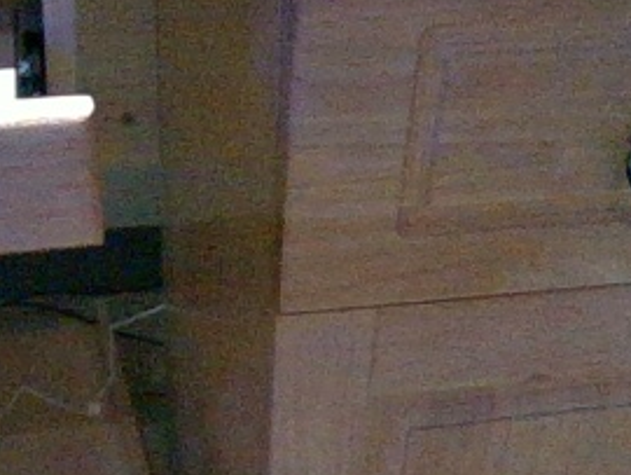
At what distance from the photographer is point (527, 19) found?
480 mm

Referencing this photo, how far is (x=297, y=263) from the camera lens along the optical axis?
1.667ft

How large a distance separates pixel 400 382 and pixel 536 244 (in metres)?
0.112

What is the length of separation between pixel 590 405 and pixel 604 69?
22.8 cm

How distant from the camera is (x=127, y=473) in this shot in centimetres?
106.6

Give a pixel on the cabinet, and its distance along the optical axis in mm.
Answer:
(503, 237), 536 mm

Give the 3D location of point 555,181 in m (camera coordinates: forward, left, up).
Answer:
(0.528, -0.128, 0.029)

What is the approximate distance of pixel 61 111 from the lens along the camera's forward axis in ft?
1.074

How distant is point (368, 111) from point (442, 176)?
0.059 metres

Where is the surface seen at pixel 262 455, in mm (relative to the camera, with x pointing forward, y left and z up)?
(589, 34, -140)

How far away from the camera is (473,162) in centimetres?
50.8

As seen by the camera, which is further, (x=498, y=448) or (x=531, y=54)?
(x=498, y=448)

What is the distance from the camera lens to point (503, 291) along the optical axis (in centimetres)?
55.5

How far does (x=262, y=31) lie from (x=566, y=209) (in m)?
0.194

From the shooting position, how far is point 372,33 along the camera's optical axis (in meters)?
0.460

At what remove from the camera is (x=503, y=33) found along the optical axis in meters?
0.480
